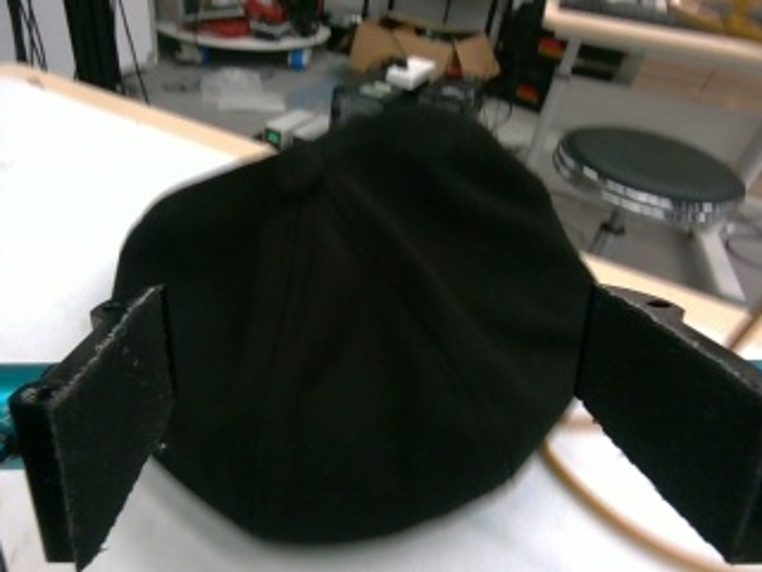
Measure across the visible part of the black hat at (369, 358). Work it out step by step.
True size ≈ 14.0 cm
Edge pixels: (290, 151), (431, 516)
Apparent size = sqrt((431 - 290)^2 + (516 - 151)^2) = 391 px
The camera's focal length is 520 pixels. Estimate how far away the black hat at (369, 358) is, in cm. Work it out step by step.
Depth = focal length * true size / apparent size = 520 * 14.0 / 391 = 18.6 cm
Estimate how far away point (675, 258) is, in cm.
157.2
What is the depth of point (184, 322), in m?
0.211
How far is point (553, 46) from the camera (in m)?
2.299
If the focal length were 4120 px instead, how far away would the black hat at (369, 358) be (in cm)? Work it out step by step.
Depth = focal length * true size / apparent size = 4120 * 14.0 / 391 = 147.5 cm
